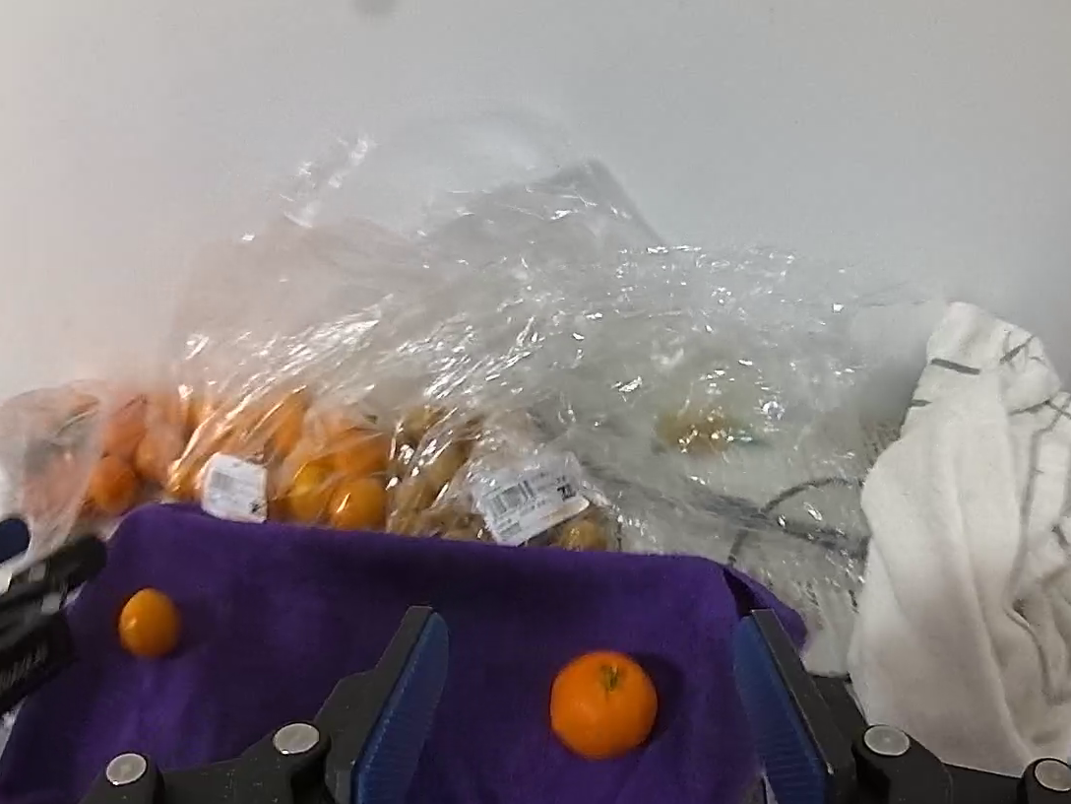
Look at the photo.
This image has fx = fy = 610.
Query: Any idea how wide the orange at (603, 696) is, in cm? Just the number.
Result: 4.1
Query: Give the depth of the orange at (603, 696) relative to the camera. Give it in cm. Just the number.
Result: 21.8
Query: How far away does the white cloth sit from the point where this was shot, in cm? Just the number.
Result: 19.4
